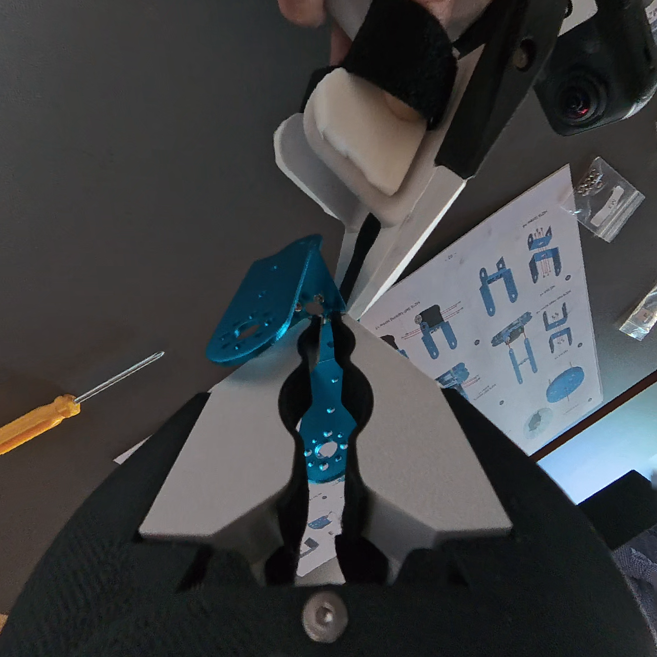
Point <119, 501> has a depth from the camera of 2.7 inches.
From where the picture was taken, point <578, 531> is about 2.4 inches away.
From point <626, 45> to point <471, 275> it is 6.1 inches.
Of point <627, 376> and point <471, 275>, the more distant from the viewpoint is point <627, 376>.
